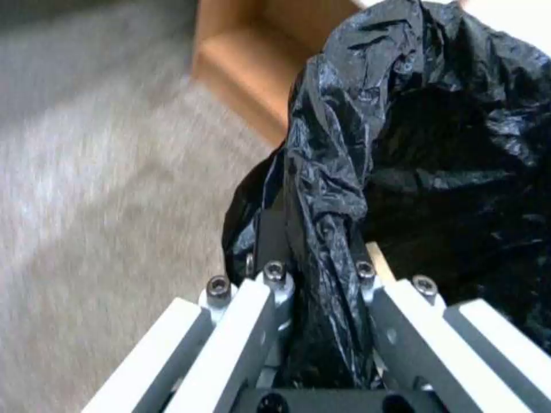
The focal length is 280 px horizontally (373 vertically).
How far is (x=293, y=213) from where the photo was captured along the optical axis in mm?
105

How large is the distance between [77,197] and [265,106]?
34.9 centimetres

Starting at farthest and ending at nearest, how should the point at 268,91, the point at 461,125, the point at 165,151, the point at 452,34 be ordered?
the point at 268,91, the point at 165,151, the point at 461,125, the point at 452,34

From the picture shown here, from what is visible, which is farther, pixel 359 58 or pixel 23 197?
pixel 23 197

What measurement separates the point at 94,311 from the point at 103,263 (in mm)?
50

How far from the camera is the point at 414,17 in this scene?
139mm

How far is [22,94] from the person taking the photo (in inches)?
17.45

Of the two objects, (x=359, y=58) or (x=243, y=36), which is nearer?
(x=359, y=58)

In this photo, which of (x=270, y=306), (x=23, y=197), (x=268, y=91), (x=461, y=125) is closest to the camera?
(x=270, y=306)

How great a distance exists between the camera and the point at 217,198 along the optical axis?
1.627ft

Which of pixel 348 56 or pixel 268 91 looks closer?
pixel 348 56

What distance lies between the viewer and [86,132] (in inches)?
17.90

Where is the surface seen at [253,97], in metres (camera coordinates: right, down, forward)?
(-0.043, -0.168, 0.581)

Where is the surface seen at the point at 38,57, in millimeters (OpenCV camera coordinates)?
(-415, -195, 490)

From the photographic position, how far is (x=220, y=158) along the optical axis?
0.543 m

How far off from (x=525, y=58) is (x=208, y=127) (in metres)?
0.504

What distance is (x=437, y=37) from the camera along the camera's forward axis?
5.72 inches

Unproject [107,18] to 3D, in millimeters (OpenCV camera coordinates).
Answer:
(-367, -308, 611)

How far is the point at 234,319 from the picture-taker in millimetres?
80

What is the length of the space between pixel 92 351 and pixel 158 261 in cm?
11.3

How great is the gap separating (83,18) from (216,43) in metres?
0.274

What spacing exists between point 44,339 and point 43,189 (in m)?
0.165

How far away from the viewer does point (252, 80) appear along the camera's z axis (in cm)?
59.4
